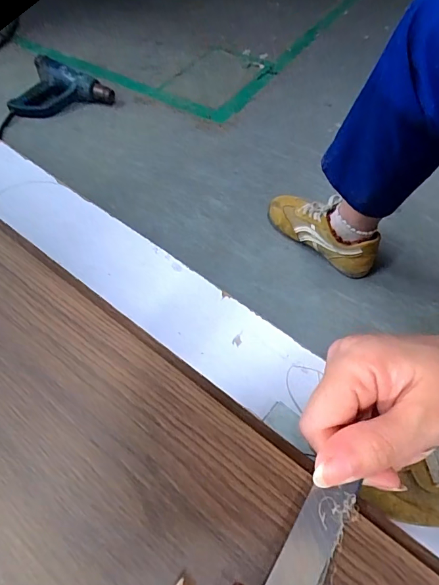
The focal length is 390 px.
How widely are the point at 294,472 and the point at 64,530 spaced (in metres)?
0.10

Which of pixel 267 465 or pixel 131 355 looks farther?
pixel 131 355

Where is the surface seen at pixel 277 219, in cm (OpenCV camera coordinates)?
(11.8, -15.0, 79.2)

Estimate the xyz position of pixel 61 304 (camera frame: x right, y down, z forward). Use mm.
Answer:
(-86, 7, 211)

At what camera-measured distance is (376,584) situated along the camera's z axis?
14.1cm

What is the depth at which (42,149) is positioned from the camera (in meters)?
0.98

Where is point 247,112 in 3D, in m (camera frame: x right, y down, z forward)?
(0.074, -0.479, 1.032)

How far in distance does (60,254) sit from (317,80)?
0.89m

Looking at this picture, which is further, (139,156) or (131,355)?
(139,156)

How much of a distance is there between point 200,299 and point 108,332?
0.31m

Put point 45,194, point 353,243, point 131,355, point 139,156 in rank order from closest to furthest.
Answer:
point 131,355, point 45,194, point 353,243, point 139,156

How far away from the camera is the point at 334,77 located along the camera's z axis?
3.630 feet

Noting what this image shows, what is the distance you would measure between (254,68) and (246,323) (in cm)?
93.9

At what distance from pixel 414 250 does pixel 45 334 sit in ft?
2.47

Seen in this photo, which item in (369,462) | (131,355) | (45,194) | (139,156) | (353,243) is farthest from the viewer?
(139,156)

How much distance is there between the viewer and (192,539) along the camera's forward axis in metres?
0.15

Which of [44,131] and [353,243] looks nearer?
[353,243]

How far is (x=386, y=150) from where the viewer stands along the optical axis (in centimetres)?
49.9

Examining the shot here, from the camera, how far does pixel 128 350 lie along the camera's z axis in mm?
196

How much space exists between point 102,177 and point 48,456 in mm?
831

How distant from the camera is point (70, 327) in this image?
0.20 m

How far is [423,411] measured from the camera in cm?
16.2

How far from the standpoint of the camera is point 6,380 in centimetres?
18.6
